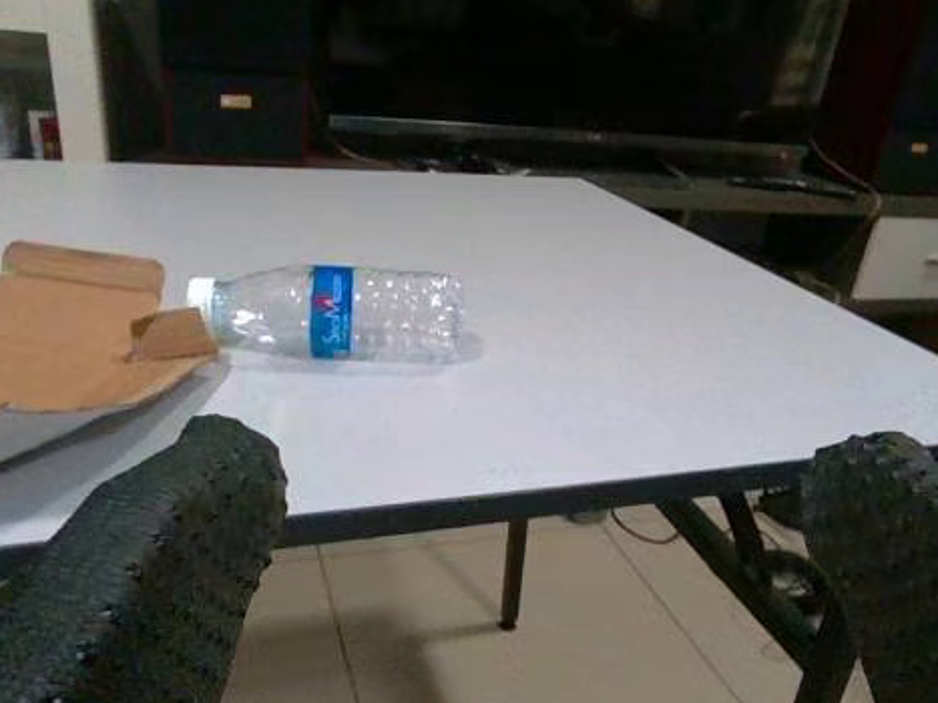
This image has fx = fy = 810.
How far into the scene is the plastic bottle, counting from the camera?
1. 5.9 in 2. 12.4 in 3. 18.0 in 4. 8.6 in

3. 18.0 in

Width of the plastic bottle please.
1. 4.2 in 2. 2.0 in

2. 2.0 in

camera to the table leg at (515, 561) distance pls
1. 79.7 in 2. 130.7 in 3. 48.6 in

3. 48.6 in

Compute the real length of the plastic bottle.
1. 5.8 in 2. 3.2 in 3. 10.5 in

1. 5.8 in

